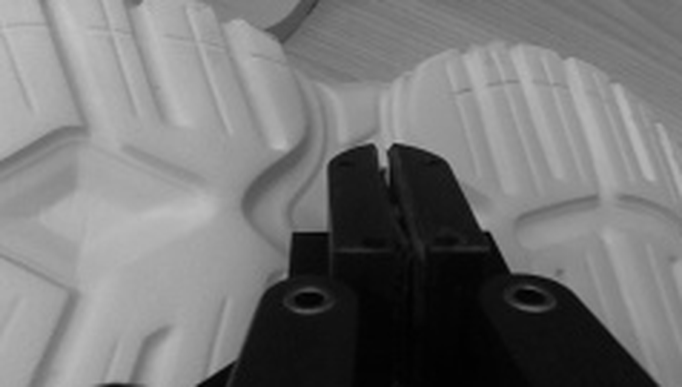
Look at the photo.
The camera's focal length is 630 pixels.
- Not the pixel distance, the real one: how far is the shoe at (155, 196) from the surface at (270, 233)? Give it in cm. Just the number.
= 1.8
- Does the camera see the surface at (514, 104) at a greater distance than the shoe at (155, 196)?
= Yes
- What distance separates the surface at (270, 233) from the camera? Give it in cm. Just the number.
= 9.2
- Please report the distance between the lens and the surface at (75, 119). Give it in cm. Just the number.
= 8.1
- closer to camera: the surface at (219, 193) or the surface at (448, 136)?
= surface at (219, 193)
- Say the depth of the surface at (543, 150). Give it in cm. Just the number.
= 13.5
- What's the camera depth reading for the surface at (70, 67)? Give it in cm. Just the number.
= 8.6
